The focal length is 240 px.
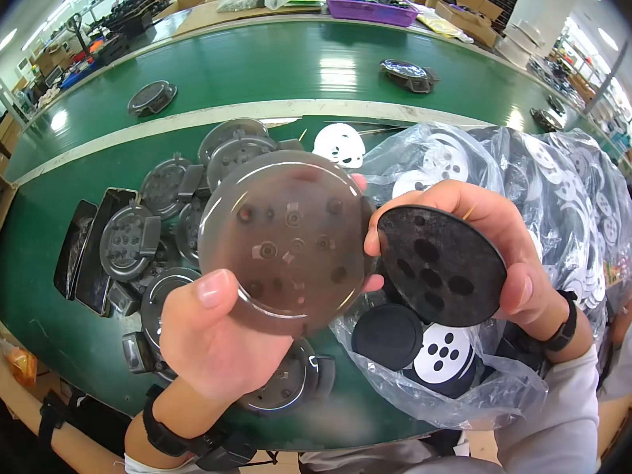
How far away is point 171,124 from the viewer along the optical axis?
300 millimetres

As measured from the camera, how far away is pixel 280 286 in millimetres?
116

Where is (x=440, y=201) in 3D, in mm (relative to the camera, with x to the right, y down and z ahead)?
(55, -15, 97)

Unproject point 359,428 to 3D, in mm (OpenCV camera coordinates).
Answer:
(43, 185, 179)

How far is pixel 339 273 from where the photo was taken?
0.127m

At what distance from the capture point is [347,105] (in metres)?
0.314

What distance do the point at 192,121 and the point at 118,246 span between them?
209mm

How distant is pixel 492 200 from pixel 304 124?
25.9cm

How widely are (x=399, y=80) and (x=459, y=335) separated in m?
0.412

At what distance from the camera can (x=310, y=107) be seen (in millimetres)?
308

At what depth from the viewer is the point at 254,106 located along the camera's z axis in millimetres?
307

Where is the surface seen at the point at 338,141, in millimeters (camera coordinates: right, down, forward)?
(28, -115, 278)

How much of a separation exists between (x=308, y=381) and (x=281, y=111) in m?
0.326

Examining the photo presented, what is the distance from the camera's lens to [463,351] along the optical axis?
0.183 meters

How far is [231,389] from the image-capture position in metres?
0.107

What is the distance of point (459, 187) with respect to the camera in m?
0.099
